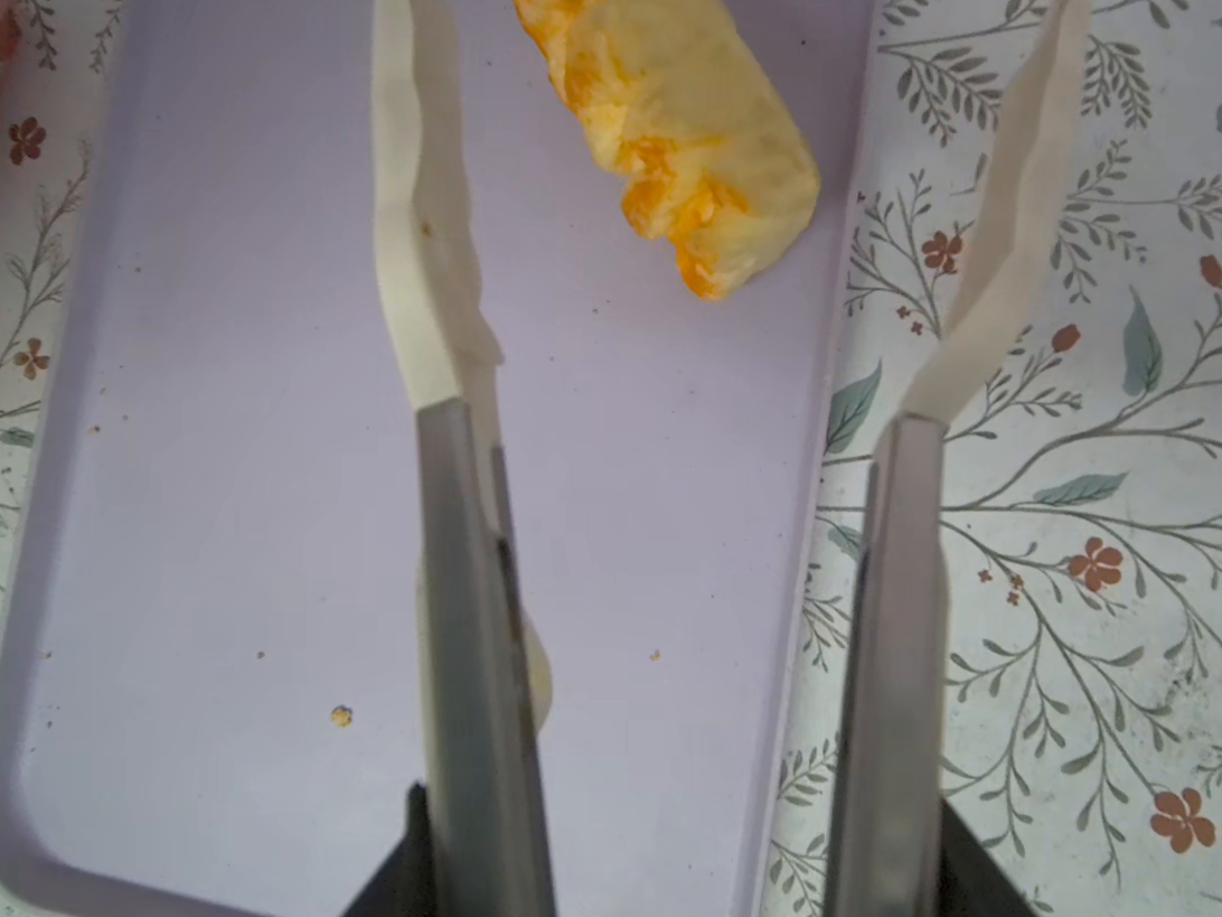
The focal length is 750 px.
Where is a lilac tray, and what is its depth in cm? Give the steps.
Pixel: (210, 613)
Opposite edges: (62, 343), (819, 451)
Span in the image = √((819 - 62)² + (451 - 343)²) = 765 px
Real span ≈ 27.1 cm
Distance = focal length × real span / span in the image = 750 × 27.1 / 765 = 26.6 cm
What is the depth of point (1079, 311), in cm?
24.6
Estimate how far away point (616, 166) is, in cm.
22.4
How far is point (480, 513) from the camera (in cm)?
8.6
